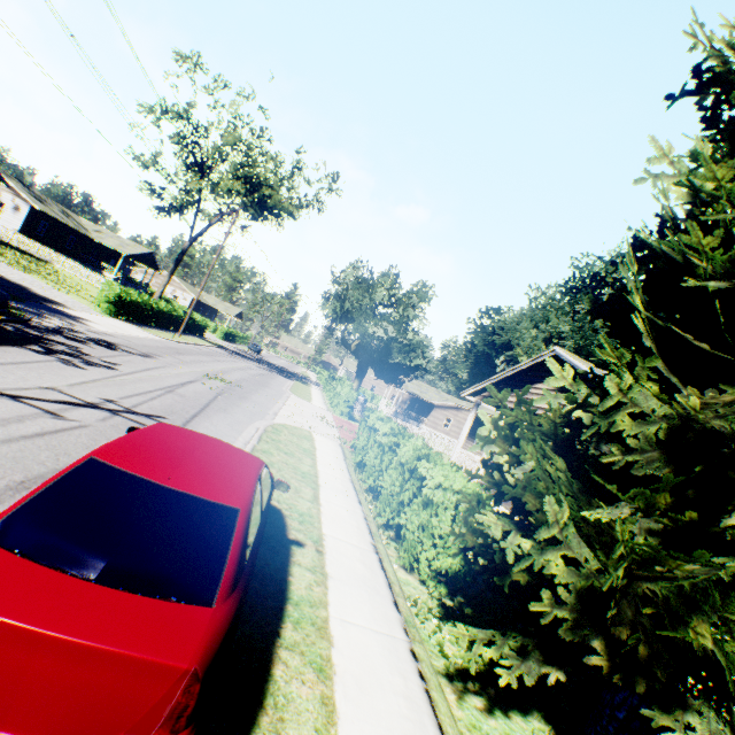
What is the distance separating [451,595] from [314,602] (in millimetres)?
3353

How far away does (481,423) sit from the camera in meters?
26.0

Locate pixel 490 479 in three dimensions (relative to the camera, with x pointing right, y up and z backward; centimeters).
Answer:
(185, -168, -550)

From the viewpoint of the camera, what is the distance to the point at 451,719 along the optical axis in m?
3.89

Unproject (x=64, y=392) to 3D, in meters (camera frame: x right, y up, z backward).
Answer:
(-6.82, -0.56, -8.28)

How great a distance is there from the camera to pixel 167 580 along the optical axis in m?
2.42

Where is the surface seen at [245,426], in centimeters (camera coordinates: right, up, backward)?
(-412, -199, -1238)

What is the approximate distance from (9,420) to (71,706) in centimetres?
608

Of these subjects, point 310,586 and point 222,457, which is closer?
point 222,457

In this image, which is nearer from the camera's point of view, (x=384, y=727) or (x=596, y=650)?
(x=384, y=727)

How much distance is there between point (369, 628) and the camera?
4758 millimetres

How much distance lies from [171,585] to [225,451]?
5.75 ft

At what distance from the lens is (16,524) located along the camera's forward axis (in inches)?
92.3

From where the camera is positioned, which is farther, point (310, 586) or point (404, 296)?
point (404, 296)

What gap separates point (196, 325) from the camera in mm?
41906

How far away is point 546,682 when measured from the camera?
551cm

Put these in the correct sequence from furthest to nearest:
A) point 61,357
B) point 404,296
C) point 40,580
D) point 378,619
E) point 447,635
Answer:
point 404,296 → point 61,357 → point 447,635 → point 378,619 → point 40,580

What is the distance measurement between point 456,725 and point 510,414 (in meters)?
3.42

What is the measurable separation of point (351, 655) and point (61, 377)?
9433 millimetres

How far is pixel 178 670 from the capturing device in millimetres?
2014

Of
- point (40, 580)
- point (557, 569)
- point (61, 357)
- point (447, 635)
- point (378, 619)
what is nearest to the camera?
point (40, 580)

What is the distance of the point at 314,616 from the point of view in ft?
14.8

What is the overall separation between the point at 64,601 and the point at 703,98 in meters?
8.59
